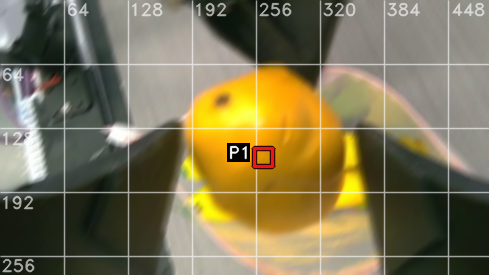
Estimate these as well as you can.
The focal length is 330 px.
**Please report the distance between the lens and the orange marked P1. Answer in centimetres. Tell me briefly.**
Around 12.5cm.

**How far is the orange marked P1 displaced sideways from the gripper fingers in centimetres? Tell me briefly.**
About 0.1cm left.

